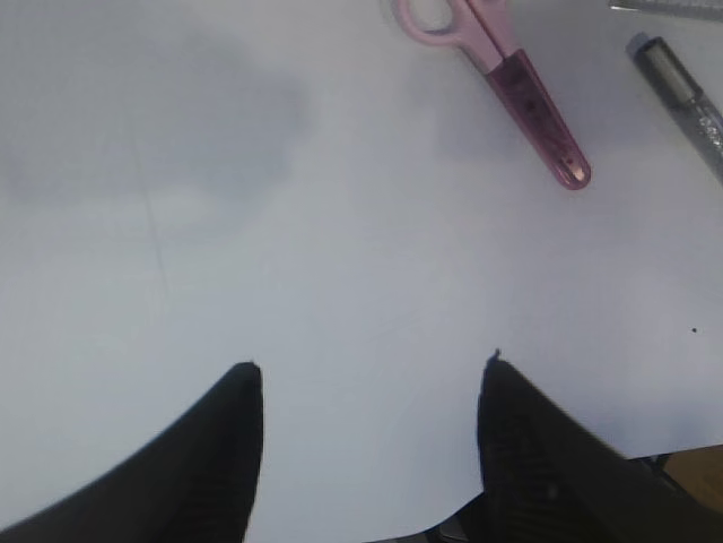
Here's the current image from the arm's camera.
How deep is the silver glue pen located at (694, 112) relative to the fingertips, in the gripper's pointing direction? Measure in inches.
approximately 6.0 inches

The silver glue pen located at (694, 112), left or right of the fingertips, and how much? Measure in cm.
right 14.4 centimetres

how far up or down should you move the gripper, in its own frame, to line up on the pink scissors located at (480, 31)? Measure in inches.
up 3.0 inches

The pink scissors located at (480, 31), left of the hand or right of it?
right

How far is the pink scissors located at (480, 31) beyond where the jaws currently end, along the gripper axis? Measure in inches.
approximately 5.9 inches

